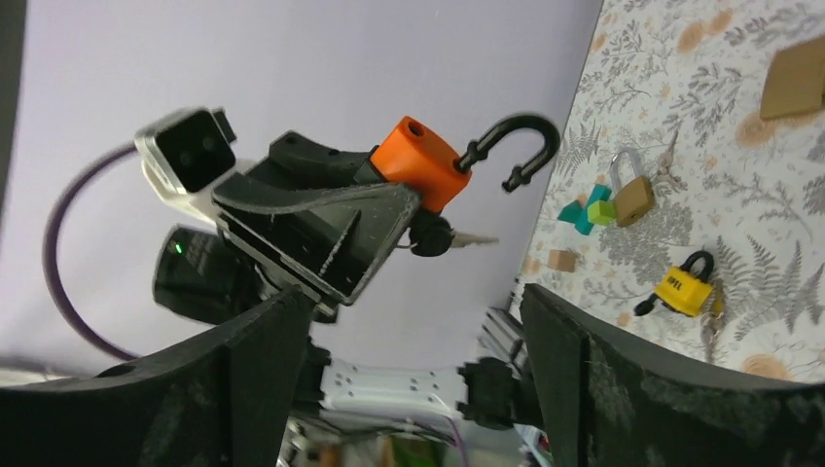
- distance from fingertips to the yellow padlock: 37.8 centimetres
